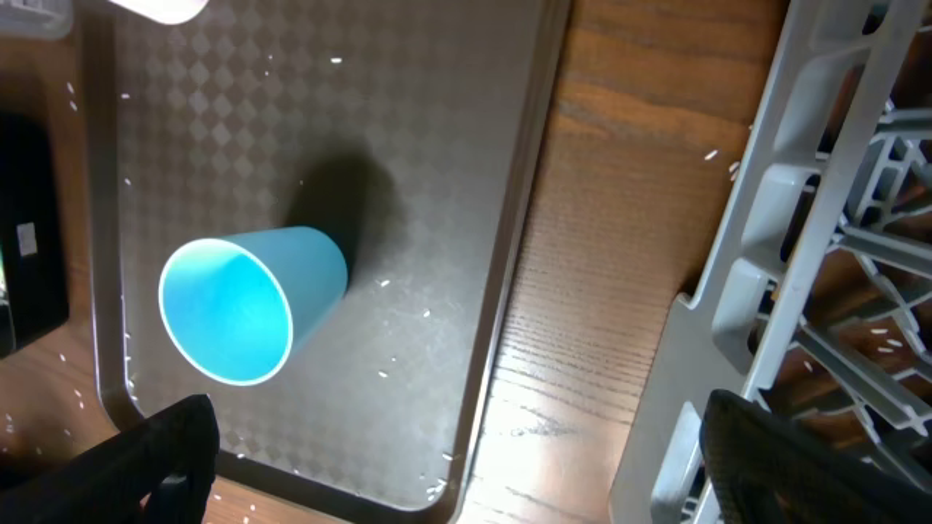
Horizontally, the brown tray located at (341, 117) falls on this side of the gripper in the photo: left
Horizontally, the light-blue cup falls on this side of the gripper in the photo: left
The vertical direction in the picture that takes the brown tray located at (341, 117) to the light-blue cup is down.
